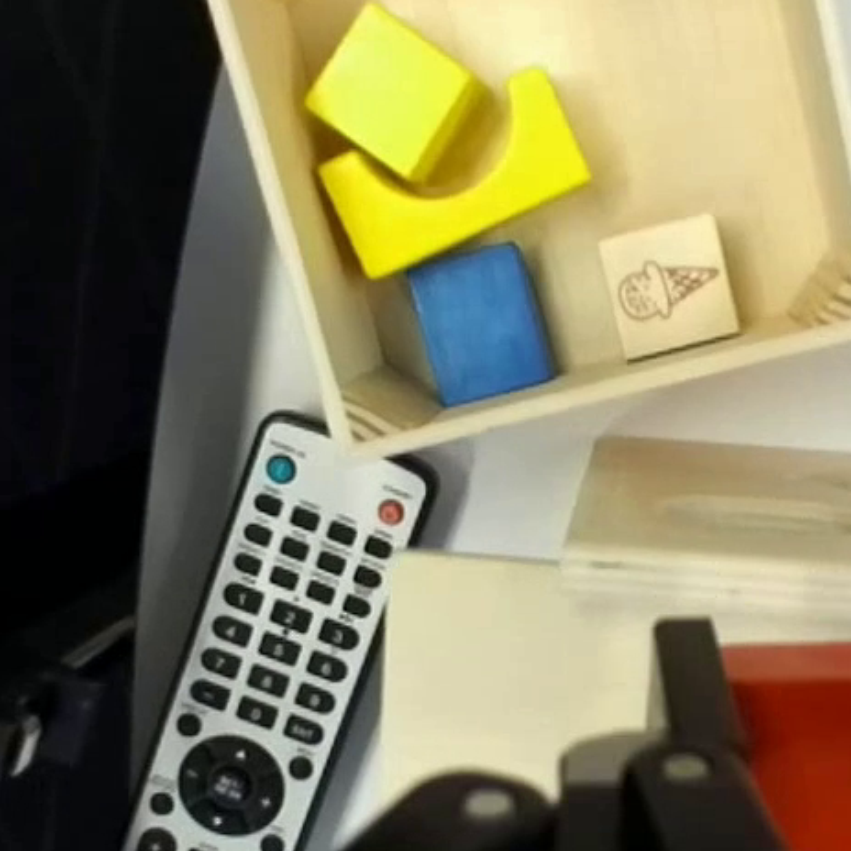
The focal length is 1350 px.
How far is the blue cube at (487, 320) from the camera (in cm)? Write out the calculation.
Actual size ≈ 3.4 cm
Edges: (414, 339), (540, 307)
Apparent size = √((540 − 414)² + (339 − 307)²) = 130 px
Distance from the camera = focal length × actual size ÷ apparent size = 1350 × 3.4 ÷ 130 = 35.3 cm
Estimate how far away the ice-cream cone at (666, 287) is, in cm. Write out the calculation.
Actual size ≈ 2.9 cm
Edges: (614, 300), (729, 273)
Apparent size = √((729 − 614)² + (300 − 273)²) = 118 px
Distance from the camera = focal length × actual size ÷ apparent size = 1350 × 2.9 ÷ 118 = 33.2 cm
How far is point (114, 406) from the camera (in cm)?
117.9
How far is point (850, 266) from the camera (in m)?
0.302
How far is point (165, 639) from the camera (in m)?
0.390
